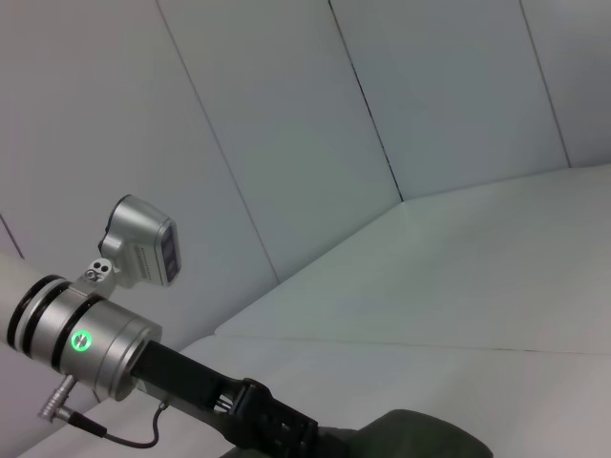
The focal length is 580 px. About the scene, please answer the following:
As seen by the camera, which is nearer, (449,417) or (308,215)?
(449,417)

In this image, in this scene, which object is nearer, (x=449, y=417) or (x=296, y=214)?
(x=449, y=417)

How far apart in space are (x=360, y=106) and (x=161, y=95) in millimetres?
488

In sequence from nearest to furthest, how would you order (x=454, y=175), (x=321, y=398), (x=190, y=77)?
(x=321, y=398)
(x=190, y=77)
(x=454, y=175)

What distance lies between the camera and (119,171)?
0.954 meters

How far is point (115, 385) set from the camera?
39.5cm

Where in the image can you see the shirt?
(420, 440)

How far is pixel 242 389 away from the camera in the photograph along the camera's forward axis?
1.282ft

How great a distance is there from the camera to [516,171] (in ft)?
3.737

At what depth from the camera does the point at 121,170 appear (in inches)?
37.63

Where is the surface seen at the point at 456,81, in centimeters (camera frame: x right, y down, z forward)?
(28.8, -29.6, 115.2)

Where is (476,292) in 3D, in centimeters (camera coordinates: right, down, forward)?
(20.1, 7.5, 70.5)

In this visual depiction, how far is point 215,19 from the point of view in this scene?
1104 millimetres

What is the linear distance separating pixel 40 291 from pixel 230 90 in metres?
0.773

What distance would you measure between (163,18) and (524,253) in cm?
73.2

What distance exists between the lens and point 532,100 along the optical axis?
1063 millimetres

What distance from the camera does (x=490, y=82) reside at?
1.104 meters

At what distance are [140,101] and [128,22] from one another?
0.442ft
